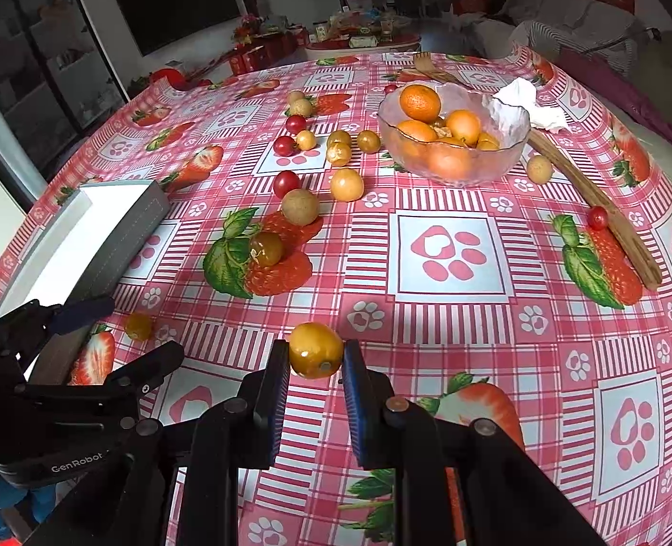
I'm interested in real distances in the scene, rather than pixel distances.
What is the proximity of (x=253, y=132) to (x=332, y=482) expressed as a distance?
0.354 m

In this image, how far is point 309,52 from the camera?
4.892 ft

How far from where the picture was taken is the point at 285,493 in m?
0.108

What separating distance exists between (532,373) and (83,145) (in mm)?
643

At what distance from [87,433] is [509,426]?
19.2 cm

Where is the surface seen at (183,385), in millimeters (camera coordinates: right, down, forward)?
(-88, 66, 147)

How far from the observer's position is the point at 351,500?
0.341ft

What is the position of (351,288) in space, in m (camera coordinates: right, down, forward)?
(0.009, 0.009, 0.170)

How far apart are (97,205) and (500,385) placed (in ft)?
1.542

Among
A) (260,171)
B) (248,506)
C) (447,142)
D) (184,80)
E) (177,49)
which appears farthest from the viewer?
(177,49)

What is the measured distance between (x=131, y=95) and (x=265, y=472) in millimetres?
2471

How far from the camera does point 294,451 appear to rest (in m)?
0.121

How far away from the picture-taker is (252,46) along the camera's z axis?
8.121 ft

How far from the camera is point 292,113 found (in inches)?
12.12

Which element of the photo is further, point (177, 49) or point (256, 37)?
point (256, 37)

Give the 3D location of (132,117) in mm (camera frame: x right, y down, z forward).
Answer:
(-413, -327, 438)

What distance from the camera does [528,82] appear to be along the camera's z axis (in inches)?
8.42

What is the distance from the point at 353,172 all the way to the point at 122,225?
7.65 inches

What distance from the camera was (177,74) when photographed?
162.3 cm

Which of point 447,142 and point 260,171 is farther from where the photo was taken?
point 260,171

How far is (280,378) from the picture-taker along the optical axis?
8.8 centimetres

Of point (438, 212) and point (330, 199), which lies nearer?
point (438, 212)

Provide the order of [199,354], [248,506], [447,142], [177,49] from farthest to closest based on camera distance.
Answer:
1. [177,49]
2. [447,142]
3. [199,354]
4. [248,506]
